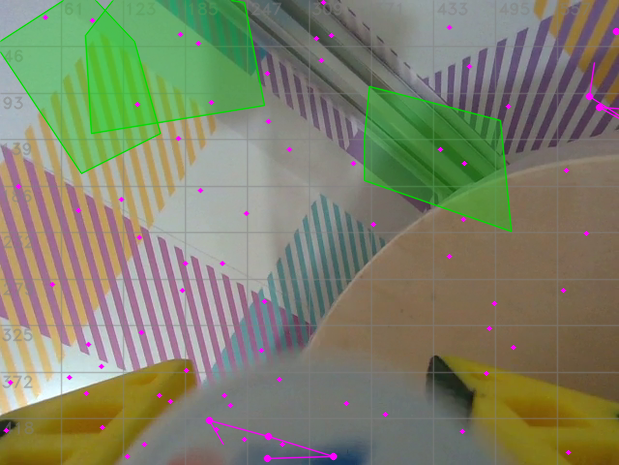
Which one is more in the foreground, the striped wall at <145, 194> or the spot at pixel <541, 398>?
The spot at pixel <541, 398>
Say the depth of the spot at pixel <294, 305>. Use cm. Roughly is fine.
Around 29 cm
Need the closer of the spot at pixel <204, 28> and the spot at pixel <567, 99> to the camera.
The spot at pixel <567, 99>
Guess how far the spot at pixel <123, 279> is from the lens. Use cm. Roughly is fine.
Around 25 cm
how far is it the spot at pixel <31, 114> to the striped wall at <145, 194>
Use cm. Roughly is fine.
Around 8 cm
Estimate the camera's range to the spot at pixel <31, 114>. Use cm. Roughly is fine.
Around 22 cm
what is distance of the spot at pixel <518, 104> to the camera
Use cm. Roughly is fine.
Around 23 cm
